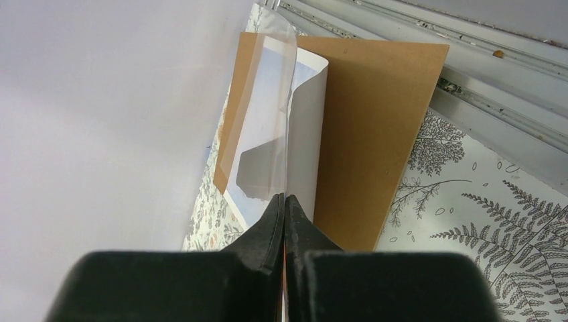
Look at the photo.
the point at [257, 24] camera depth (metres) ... 0.479
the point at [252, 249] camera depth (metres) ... 0.078
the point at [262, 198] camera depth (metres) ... 0.443
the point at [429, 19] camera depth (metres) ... 0.292
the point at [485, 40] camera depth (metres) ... 0.249
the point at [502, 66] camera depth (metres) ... 0.236
